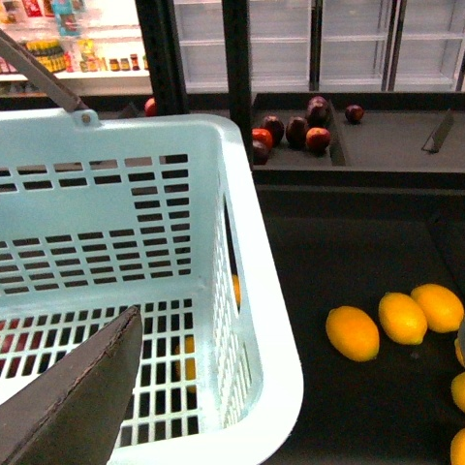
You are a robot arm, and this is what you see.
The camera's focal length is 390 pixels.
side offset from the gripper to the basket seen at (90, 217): Left by 176 mm.
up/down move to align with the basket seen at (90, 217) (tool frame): Down by 95 mm.
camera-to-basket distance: 361 mm.
